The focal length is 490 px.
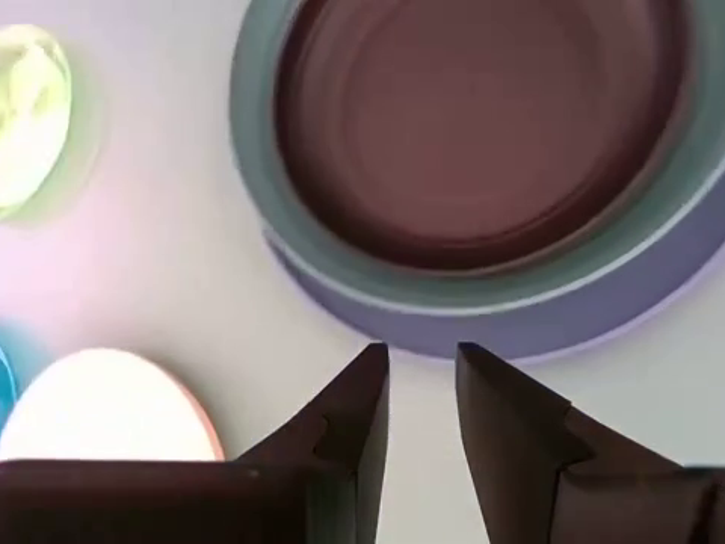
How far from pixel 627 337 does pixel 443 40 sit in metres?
0.17

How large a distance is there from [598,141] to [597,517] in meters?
0.20

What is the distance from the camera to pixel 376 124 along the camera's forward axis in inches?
10.07

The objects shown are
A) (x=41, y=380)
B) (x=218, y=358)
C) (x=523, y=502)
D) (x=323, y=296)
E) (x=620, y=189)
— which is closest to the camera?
(x=523, y=502)

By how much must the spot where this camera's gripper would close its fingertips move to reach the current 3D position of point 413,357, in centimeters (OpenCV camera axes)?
(1.4, 2.5, 15.0)

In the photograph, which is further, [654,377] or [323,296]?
[323,296]

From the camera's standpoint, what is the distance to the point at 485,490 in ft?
0.28

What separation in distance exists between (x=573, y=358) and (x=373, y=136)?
0.15 meters

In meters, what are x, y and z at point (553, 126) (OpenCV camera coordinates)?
(0.089, -0.068, 0.225)

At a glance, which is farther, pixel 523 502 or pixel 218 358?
pixel 218 358

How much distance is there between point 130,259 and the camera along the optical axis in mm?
339

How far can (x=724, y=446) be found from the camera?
205 mm

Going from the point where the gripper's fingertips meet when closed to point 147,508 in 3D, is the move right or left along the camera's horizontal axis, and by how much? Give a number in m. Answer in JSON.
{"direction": "left", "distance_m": 0.028}

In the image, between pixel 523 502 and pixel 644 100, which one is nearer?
pixel 523 502

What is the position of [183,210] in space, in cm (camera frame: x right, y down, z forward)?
(-11.8, -4.0, 32.7)

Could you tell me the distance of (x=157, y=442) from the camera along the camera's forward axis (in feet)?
1.02

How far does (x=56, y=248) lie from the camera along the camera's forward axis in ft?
1.20

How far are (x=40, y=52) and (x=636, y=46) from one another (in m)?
0.43

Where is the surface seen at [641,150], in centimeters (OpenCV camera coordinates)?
(11.9, -5.2, 20.5)

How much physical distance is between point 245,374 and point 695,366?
235mm

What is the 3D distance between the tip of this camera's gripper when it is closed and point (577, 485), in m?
0.06

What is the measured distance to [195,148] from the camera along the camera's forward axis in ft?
1.08

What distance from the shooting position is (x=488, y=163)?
0.23 meters

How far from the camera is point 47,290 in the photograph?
0.36 m

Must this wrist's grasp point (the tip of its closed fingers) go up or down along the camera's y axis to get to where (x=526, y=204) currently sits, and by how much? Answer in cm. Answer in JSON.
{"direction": "up", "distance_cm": 5.1}

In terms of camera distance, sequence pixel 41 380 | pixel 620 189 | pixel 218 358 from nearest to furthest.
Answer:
pixel 620 189 → pixel 218 358 → pixel 41 380

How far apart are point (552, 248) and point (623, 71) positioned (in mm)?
90
